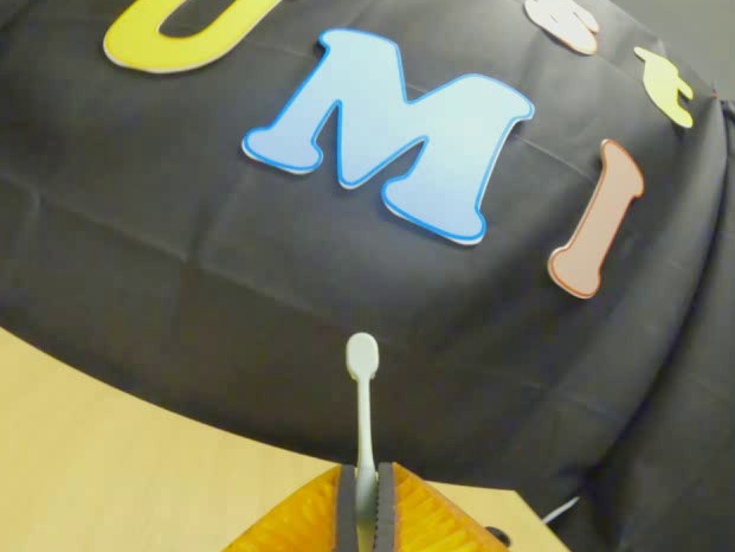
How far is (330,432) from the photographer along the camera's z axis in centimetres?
63.4

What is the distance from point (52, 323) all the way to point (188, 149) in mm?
419

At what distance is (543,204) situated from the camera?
64.9cm

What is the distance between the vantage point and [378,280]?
2.081 ft

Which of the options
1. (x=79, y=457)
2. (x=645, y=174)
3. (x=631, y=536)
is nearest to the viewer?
(x=79, y=457)

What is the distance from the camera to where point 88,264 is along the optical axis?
0.512 metres

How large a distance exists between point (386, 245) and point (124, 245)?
0.440 meters

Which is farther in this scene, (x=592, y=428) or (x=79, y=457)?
(x=592, y=428)

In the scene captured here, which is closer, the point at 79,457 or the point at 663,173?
the point at 79,457

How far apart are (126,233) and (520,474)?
969 mm

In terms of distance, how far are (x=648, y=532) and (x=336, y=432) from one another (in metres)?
0.655

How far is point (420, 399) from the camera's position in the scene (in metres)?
0.645

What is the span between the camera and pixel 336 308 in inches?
24.57

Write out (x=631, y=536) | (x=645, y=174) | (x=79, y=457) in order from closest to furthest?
(x=79, y=457) < (x=631, y=536) < (x=645, y=174)

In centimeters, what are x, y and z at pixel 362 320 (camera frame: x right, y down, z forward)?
(-0.8, 8.5, 63.4)

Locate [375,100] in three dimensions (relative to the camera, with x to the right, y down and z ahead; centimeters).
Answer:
(1.4, -35.2, 60.2)

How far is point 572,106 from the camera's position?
2.128ft

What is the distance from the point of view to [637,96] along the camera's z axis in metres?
0.679

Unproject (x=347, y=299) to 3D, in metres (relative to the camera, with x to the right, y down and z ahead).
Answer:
(-0.033, 0.043, 0.627)

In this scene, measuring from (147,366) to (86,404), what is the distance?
204 millimetres

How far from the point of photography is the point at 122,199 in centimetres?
52.5

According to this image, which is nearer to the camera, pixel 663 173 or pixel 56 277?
pixel 56 277

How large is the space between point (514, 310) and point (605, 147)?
0.458 meters
